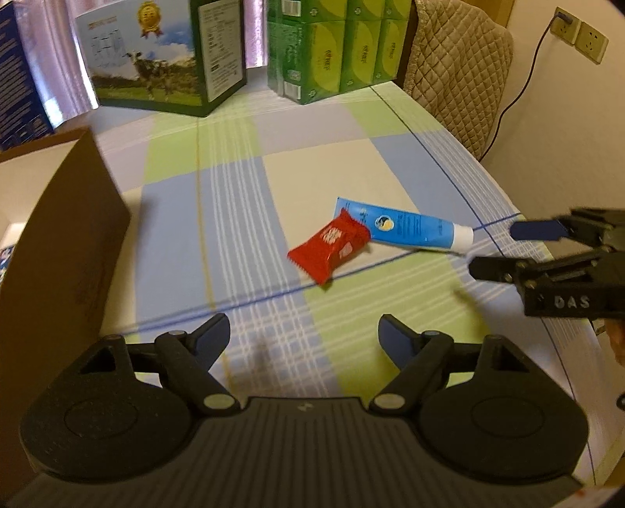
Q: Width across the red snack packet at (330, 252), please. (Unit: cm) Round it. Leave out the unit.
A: 4
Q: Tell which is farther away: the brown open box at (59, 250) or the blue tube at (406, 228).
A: blue tube
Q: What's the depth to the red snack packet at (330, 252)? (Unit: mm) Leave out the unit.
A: 232
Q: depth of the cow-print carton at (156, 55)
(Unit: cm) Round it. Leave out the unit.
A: 30
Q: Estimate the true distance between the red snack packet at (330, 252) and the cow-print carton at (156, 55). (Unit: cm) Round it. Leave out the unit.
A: 36
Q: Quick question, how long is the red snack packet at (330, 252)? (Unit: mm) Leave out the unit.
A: 64
